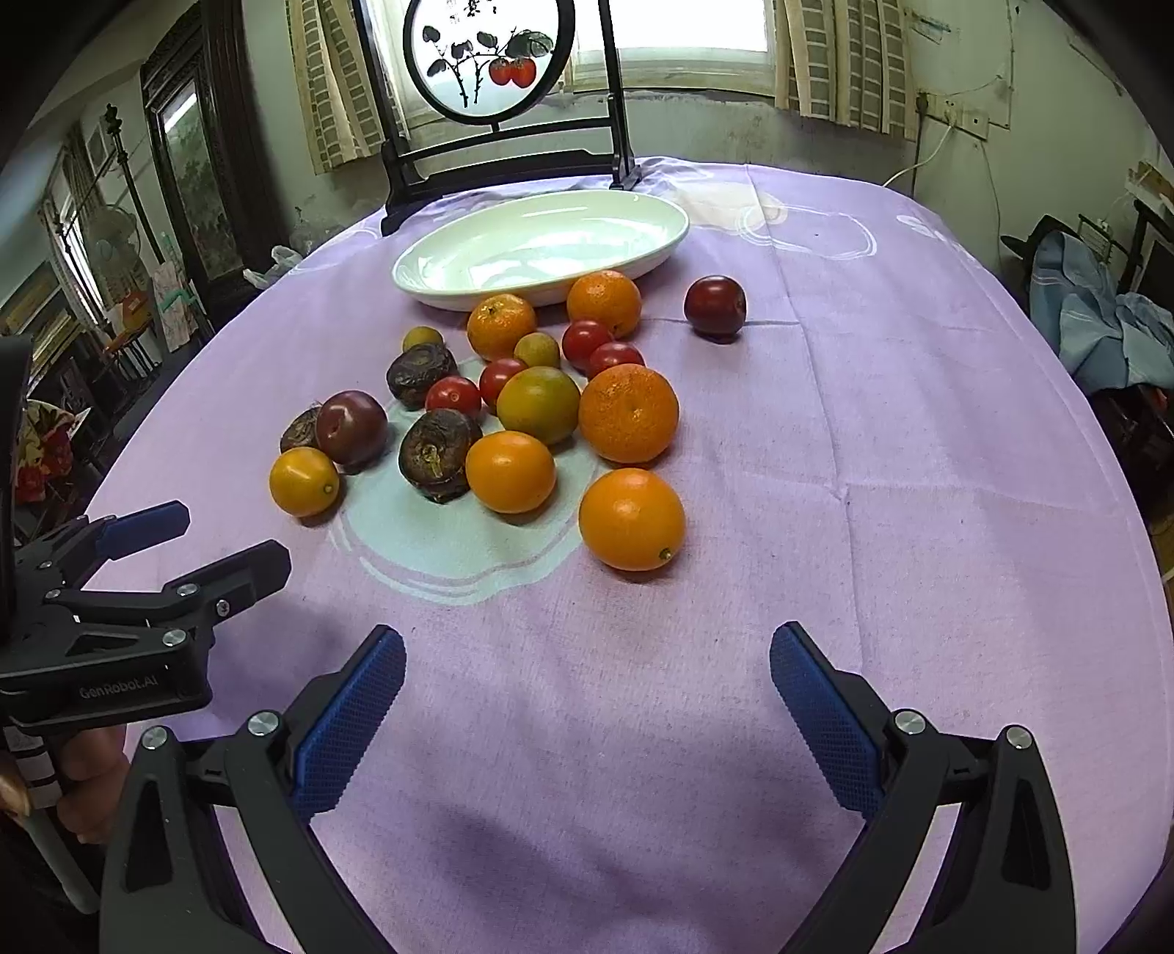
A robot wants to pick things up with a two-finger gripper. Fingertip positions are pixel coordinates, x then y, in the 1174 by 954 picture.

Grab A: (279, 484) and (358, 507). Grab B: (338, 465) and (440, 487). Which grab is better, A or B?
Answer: A

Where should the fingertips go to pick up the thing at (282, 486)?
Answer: [[280, 523], [395, 413]]

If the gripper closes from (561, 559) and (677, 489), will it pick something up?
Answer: Yes

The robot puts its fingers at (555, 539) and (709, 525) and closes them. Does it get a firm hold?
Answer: Yes

